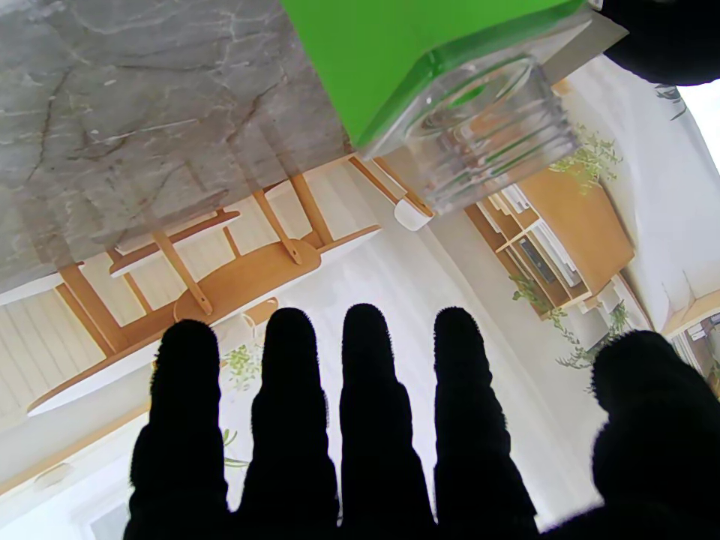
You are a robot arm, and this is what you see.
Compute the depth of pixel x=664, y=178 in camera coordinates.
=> Somewhere near 0.73 meters.
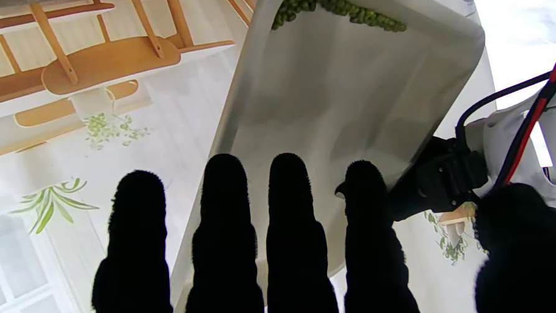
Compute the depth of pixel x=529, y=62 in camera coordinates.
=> Somewhere near 1.40 meters.
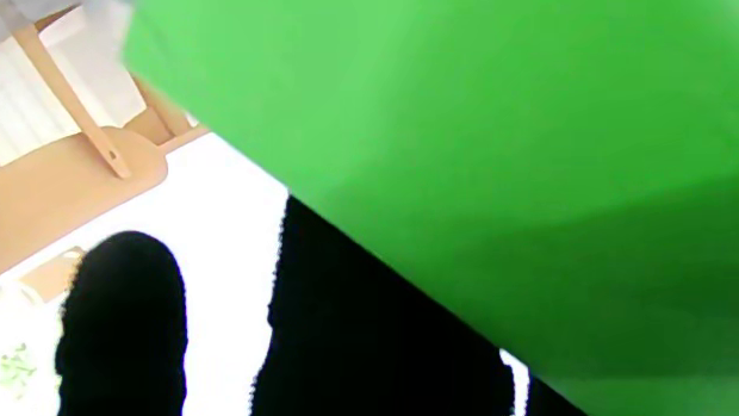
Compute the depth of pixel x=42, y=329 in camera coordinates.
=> Somewhere near 0.41 meters.
